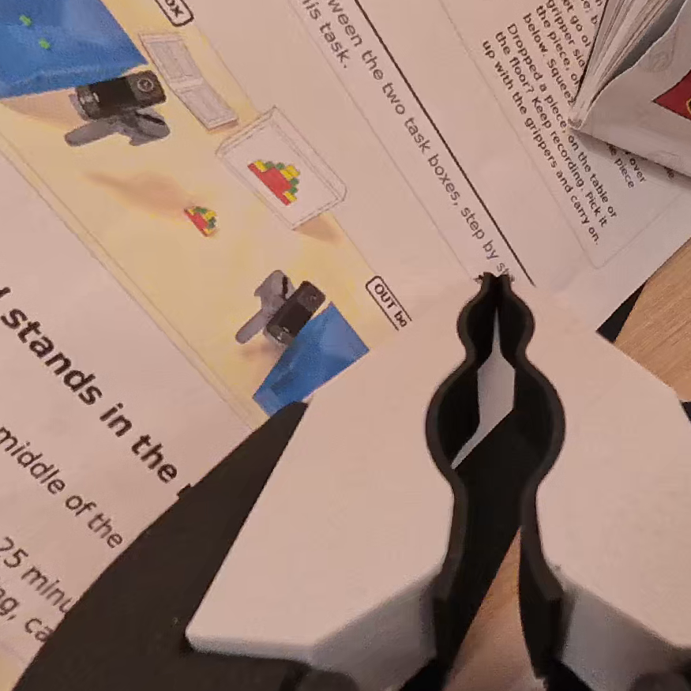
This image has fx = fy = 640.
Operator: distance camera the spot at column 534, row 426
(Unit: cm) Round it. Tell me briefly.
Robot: The camera is 10 centimetres from the spot at column 534, row 426.
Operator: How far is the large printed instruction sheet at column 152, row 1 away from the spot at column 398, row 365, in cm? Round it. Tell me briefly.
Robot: approx 8 centimetres
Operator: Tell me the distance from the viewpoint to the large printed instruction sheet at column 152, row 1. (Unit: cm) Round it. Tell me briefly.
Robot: Close to 12 centimetres.
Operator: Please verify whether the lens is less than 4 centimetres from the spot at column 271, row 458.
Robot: Nope
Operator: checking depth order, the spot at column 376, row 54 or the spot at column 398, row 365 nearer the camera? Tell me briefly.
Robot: The spot at column 398, row 365 is in front.
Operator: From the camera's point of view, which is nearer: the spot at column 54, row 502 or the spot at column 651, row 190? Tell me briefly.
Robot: The spot at column 54, row 502 sits closer.
